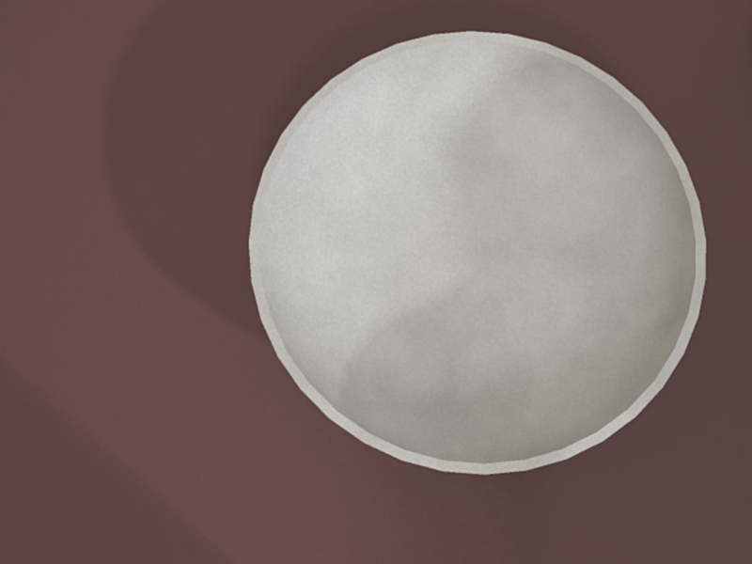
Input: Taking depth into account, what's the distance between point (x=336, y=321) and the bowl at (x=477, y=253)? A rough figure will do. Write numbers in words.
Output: five centimetres
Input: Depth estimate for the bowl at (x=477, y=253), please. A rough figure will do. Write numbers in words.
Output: thirty-two centimetres
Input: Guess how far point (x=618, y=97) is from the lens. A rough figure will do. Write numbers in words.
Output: thirty centimetres
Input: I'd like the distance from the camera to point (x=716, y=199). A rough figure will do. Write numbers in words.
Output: thirty-two centimetres
